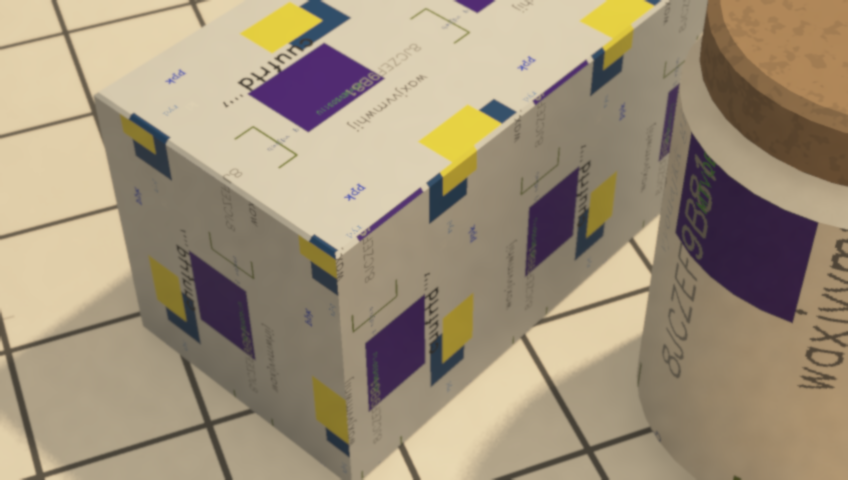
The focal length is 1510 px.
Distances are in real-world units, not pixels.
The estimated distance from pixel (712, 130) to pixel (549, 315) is 10.2 cm.
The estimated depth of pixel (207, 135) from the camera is 29.4 cm.
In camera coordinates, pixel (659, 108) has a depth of 34.9 cm.
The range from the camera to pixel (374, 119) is 29.7 cm.
